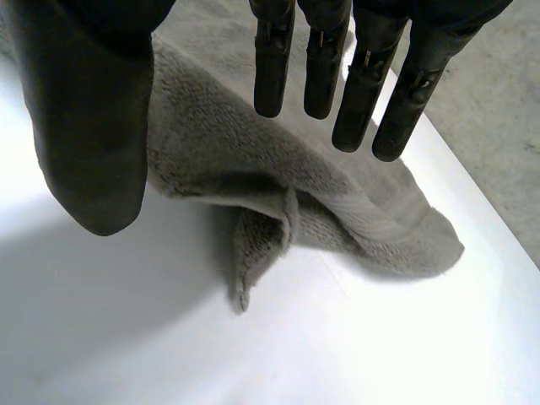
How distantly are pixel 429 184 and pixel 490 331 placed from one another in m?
0.215

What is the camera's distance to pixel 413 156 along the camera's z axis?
0.520 meters

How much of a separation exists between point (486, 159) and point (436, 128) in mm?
109

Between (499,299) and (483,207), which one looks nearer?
(499,299)

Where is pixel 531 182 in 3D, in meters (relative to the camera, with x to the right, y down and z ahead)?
(0.484, -0.031, 0.601)

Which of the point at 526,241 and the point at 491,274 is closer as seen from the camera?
the point at 491,274

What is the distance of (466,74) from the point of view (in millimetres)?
613

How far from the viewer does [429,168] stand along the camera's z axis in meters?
0.538

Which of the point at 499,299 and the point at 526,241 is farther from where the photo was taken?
the point at 526,241

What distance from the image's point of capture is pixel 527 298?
0.495m

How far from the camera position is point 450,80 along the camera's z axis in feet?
2.067

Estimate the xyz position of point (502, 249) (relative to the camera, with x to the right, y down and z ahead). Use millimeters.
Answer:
(387, 82, 541)

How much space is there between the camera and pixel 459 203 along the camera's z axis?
20.91 inches

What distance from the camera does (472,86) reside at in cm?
61.3

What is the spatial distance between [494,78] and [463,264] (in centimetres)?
38.5

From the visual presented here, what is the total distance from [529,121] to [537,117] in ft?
0.036

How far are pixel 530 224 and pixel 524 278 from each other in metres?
0.141

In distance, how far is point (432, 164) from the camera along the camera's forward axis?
55.3cm

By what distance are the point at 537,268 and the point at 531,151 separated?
0.744 feet

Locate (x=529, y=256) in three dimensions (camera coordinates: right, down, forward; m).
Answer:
(0.507, 0.111, 0.636)

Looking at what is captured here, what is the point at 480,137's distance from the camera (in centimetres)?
62.8
